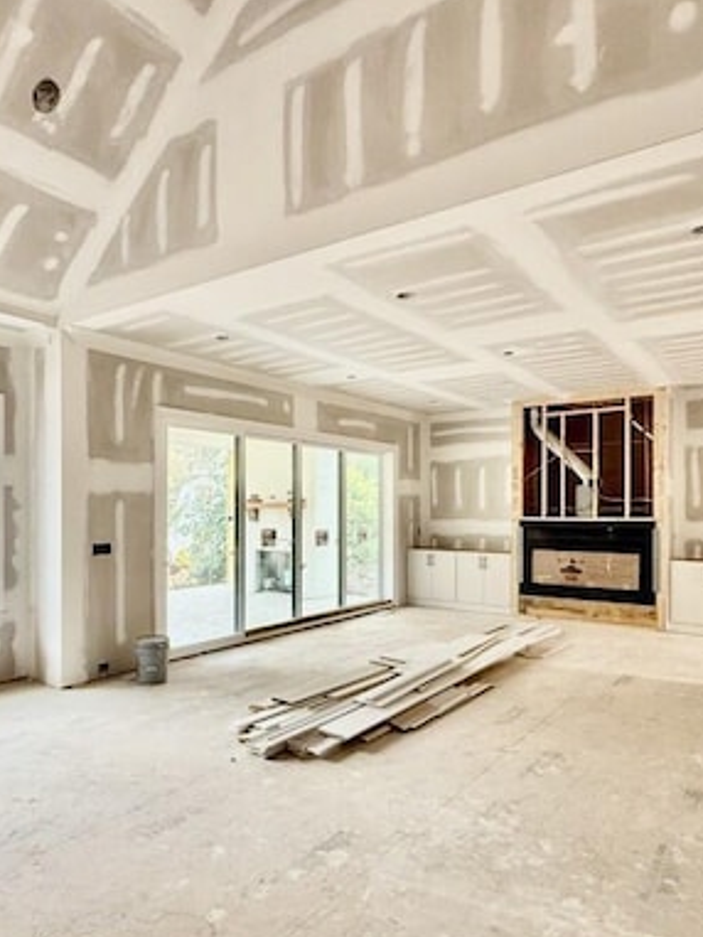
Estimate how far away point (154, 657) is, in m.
5.352
